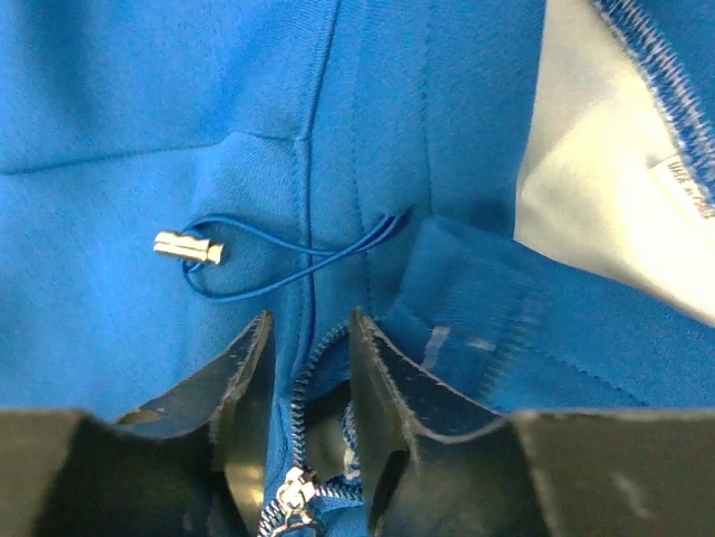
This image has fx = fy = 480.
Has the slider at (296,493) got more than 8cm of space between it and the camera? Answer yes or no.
yes
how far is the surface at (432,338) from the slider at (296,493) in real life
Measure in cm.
6.6cm
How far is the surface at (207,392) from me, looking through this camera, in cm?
8.4cm
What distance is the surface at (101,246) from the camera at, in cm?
19.2cm
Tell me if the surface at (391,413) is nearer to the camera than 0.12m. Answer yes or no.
yes
